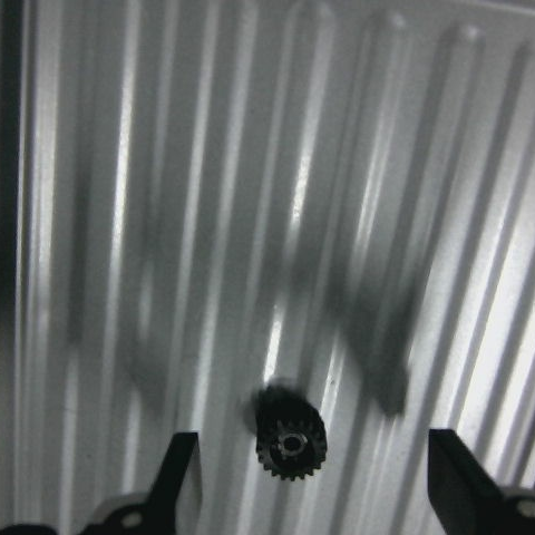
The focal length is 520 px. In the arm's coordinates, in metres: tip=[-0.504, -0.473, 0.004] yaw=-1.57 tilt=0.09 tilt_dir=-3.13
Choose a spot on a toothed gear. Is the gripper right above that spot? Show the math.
Toothed gear: at (290, 426)
Going straight down, the gripper lands at: (312, 454)
Error right in the image ≈ -0.006 m
Error up in the image ≈ 0.010 m
Image right, in the arm's axes = (cos(yaw), sin(yaw)) = (cos(-1.57), sin(-1.57)) = (0.001, -1.000)
Image up, in the arm's axes = (-sin(yaw), cos(yaw)) = (1.000, 0.001)
Move = error right × image right + error up × image up = -0.006 × (0.001, -1.000) + 0.010 × (1.000, 0.001) = (0.010, 0.006) m
Goal = tip + move = (-0.504, -0.473) + (0.010, 0.006) = (-0.494, -0.467) m
Length of the move = √(0.010² + 0.006²) = 0.012 m
Lined up (within 0.02 m)? 0.012 < 0.02, so yes
